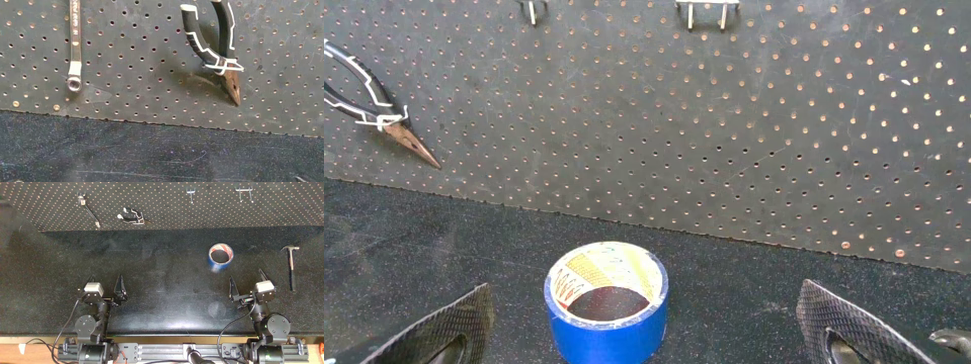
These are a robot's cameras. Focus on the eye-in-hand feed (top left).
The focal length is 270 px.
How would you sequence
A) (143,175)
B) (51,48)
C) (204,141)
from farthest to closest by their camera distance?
(204,141)
(51,48)
(143,175)

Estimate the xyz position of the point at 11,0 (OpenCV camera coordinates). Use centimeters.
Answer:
(-16.7, -10.0, 29.6)

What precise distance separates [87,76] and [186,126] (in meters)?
0.150

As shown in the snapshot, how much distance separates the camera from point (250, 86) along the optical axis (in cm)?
36.4

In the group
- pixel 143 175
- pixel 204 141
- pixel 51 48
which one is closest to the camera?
pixel 143 175

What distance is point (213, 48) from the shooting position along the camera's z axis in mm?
337

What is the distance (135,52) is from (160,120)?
4.02 inches

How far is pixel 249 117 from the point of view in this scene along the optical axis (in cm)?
38.4

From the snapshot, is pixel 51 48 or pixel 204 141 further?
pixel 204 141

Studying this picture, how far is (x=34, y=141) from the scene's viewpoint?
31.2 cm

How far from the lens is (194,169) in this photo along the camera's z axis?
313 mm

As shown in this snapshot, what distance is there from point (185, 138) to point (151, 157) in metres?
0.061

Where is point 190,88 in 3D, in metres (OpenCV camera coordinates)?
(0.038, -0.003, 0.358)

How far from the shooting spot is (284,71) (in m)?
0.358

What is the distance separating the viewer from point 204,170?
31.4 cm

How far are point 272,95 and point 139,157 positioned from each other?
0.643ft

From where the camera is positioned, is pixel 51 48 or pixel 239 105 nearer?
pixel 51 48

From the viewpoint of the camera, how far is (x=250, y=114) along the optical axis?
383 mm

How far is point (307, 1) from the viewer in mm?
323

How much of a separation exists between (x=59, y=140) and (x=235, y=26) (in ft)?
0.817

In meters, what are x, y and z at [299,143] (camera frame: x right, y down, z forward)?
(0.191, 0.074, 0.386)

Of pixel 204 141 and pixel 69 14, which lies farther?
pixel 204 141

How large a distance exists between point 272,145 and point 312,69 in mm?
112
